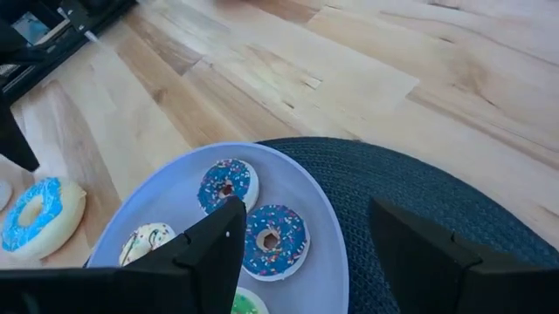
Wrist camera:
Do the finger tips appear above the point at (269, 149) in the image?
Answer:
no
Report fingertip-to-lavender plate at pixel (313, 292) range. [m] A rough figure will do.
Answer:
about 0.08 m
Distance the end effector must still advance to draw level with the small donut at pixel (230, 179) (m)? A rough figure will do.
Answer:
about 0.10 m
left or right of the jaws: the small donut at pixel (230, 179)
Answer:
left
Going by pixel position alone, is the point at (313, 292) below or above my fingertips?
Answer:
below
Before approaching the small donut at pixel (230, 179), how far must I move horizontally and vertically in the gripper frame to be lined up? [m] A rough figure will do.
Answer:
left 0.05 m, down 0.03 m
